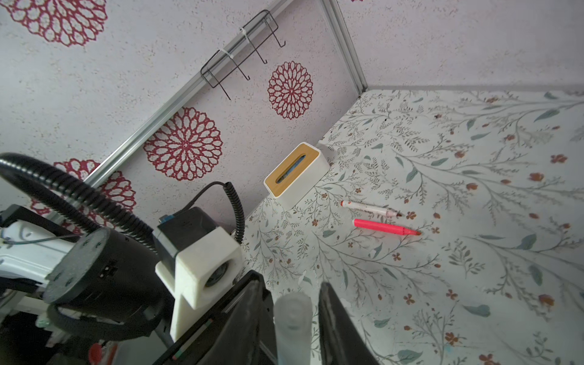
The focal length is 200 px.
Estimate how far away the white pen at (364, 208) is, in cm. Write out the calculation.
True span ≈ 12.0 cm
Edges: (340, 204), (397, 214)
Span in pixels = √((397 − 340)² + (214 − 204)²) = 58 px
Depth = focal length × true span ÷ span in pixels = 200 × 12.0 ÷ 58 = 41.4 cm
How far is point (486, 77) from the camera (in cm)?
47.0
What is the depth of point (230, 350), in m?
0.059
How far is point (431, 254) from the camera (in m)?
0.325
